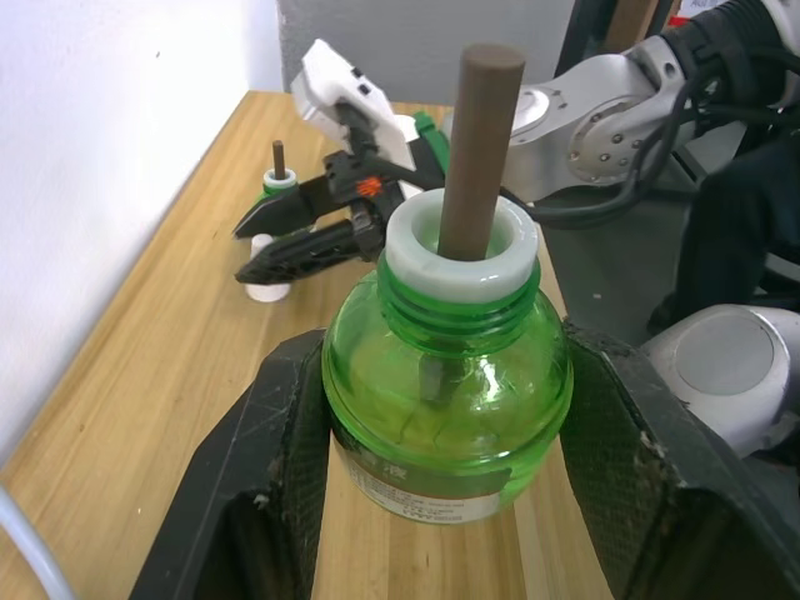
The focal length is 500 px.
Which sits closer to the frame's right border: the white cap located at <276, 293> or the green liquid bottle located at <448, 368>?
the green liquid bottle
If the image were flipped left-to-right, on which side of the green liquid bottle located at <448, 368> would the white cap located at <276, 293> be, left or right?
right
